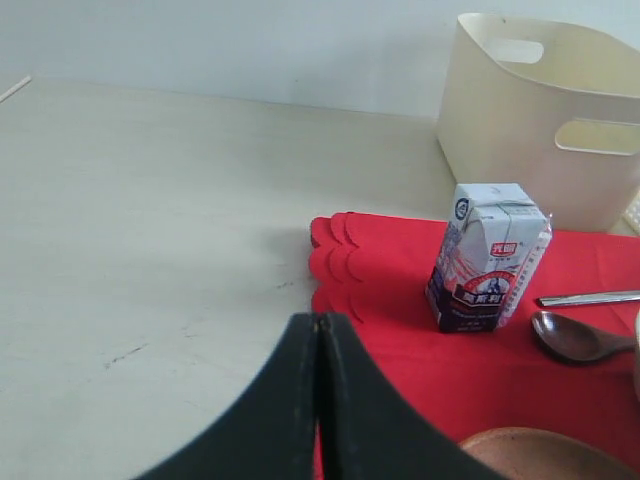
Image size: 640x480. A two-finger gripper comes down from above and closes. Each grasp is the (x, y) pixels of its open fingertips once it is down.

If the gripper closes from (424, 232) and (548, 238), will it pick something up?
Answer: Yes

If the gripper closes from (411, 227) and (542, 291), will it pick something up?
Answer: No

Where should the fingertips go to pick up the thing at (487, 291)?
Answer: [[430, 212], [560, 259]]

